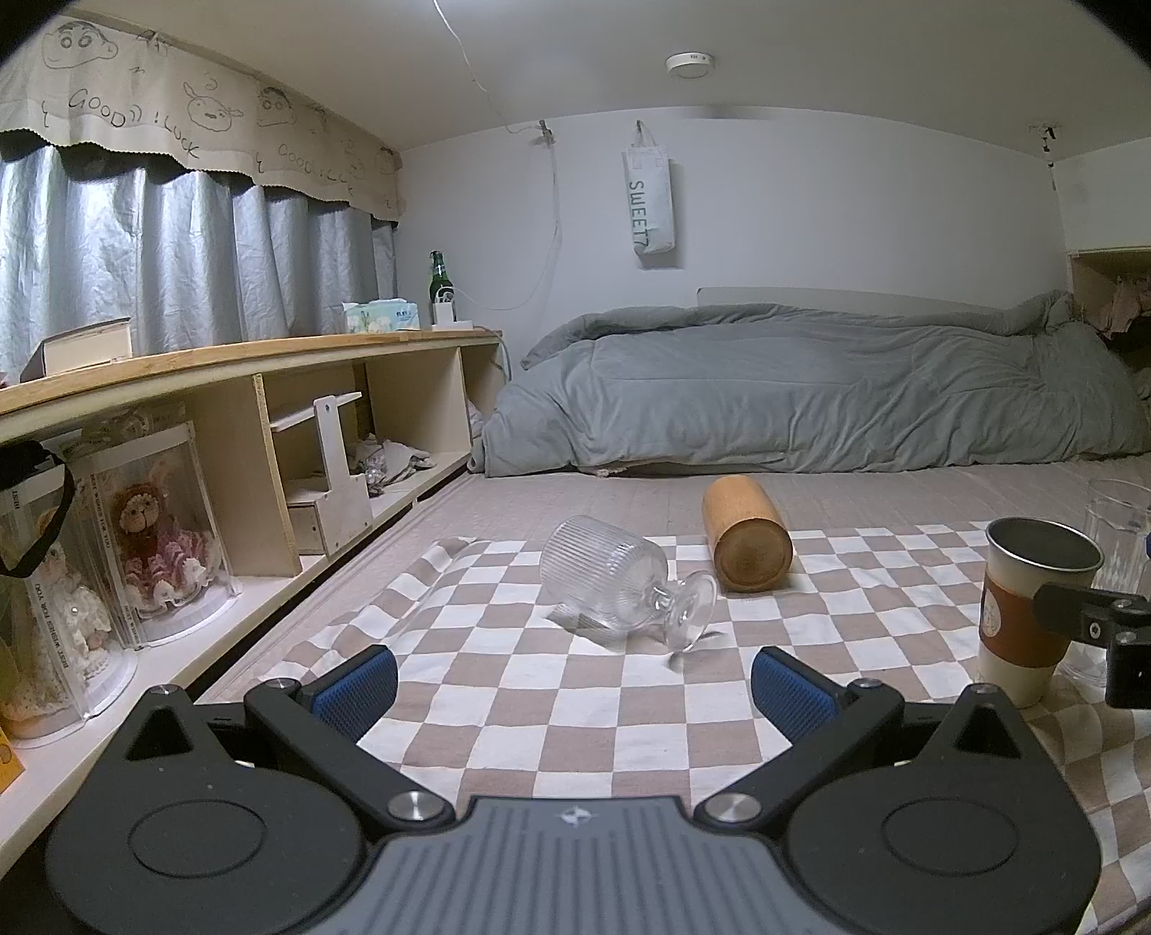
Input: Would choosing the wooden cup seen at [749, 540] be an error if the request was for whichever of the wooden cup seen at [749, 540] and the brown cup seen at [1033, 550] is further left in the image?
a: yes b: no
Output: b
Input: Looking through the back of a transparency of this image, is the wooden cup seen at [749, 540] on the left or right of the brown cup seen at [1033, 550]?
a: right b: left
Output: a
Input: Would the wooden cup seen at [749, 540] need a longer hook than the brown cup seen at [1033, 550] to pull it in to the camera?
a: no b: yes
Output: b
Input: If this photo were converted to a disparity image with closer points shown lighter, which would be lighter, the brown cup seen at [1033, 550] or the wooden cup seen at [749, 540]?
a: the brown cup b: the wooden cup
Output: a
